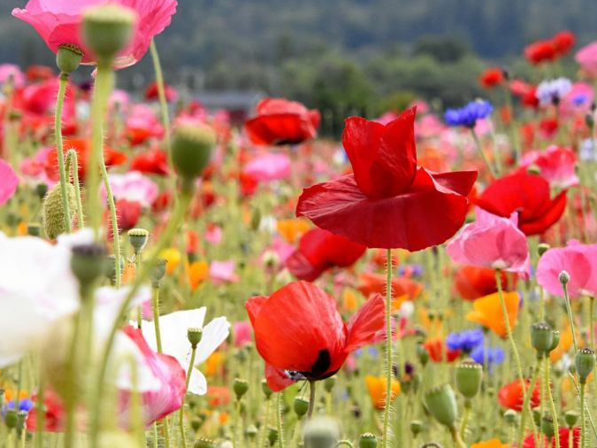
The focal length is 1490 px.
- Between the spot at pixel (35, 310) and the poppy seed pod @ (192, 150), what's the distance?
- about 8 cm
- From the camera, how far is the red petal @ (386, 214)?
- about 68 cm
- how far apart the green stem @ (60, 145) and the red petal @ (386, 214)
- about 15 cm
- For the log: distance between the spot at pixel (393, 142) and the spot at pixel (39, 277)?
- about 23 cm
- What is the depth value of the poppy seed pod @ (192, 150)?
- about 44 cm
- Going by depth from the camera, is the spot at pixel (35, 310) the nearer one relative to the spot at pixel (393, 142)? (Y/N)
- Y
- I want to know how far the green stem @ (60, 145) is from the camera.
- about 62 cm
